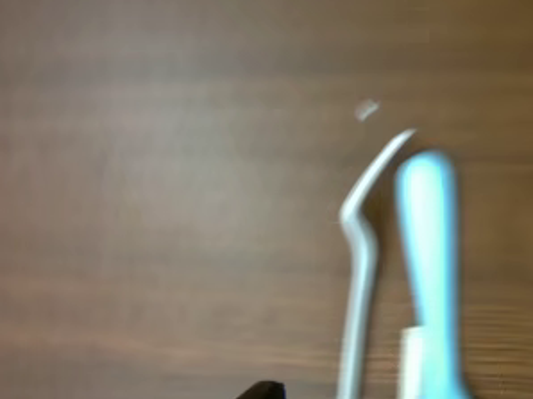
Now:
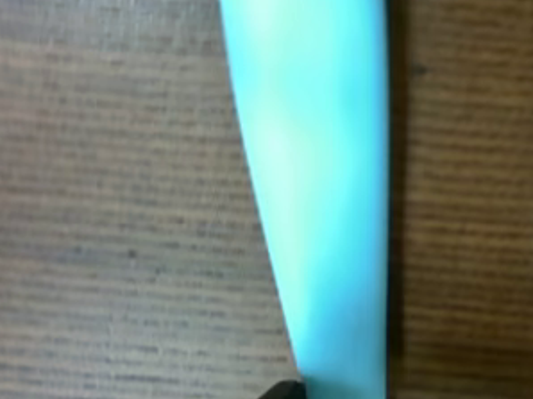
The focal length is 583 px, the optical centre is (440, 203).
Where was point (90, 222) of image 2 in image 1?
[349, 259]
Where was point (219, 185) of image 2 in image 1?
[395, 242]
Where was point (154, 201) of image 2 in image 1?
[372, 249]
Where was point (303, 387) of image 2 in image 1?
on the gripper
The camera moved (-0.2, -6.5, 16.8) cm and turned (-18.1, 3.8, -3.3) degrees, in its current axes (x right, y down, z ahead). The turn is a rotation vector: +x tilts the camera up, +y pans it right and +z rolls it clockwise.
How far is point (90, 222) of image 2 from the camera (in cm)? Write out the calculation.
Match in image 1: (349, 259)
Lens distortion: small
Without the rotation = (349, 259) rotated by (18.1, -3.8, 3.3) degrees = (308, 65)
Disparity in x = 308 - 90 = 218 px
Pixels from centre = 308 - 440 = -132 px
Depth = (focal length · move right - pixels from centre · move ahead) / disparity = (583 · (-0.2) - (-132) · 16.8) / 218 = (-116.6 - (-2217.6)) / 218 = 2101 / 218 = 9.6 cm
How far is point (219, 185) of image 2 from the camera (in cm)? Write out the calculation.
Match in image 1: (395, 242)
Lens distortion: small
Without the rotation = (395, 242) rotated by (18.1, -3.8, 3.3) degrees = (357, 50)
Disparity in x = 357 - 219 = 138 px
Pixels from centre = 357 - 440 = -83 px
Depth = (focal length · move right - pixels from centre · move ahead) / disparity = (583 · (-0.2) - (-83) · 16.8) / 138 = (-116.6 - (-1394.4)) / 138 = 1277.8 / 138 = 9.3 cm
